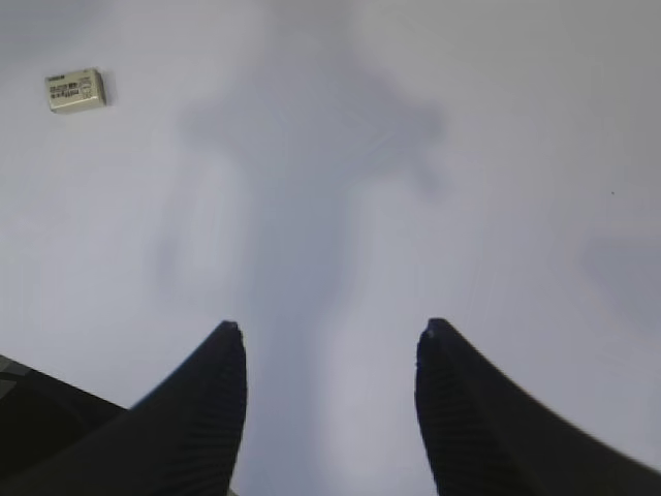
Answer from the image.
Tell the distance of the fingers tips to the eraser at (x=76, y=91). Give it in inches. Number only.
11.3
